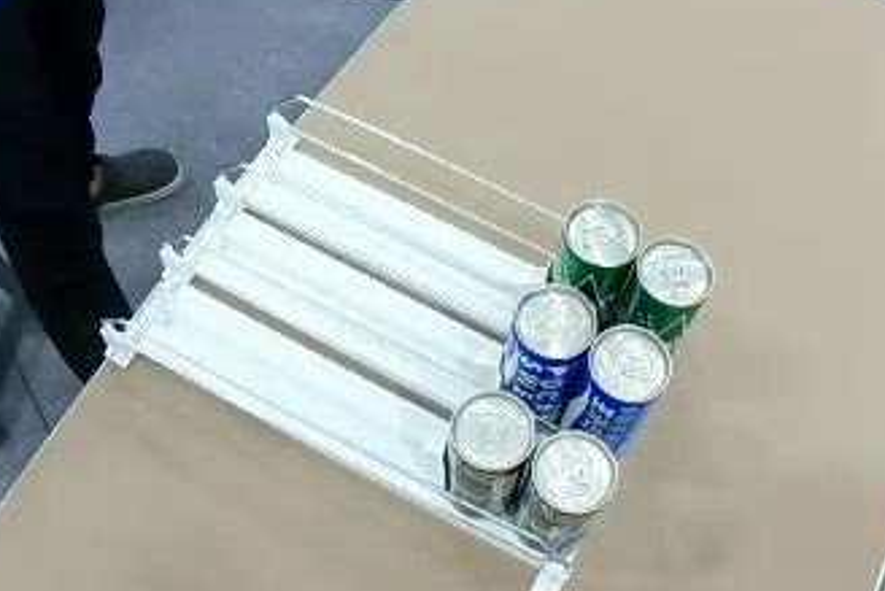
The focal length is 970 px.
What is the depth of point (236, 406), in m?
0.705
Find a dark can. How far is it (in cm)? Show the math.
Location: (489, 446)
Edge pixels: (451, 437), (528, 463)
Apparent size = √((528 − 451)² + (463 − 437)²) = 81 px
True size ≈ 4.8 cm
Depth = focal length × true size / apparent size = 970 × 4.8 / 81 = 57.5 cm
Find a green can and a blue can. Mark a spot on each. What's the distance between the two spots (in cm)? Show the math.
Green can: at (675, 273), depth ≈ 61.6 cm
Blue can: at (549, 338), depth ≈ 58.8 cm
Offset across the image ≈ 9.4 cm
Depth offset = 61.6 − 58.8 = 2.8 cm
Straight-line distance = √(offset across the image² + depth offset²) = √(9.4² + 2.8²) = 9.8 cm
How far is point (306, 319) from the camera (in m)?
0.732
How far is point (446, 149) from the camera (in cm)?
81.1
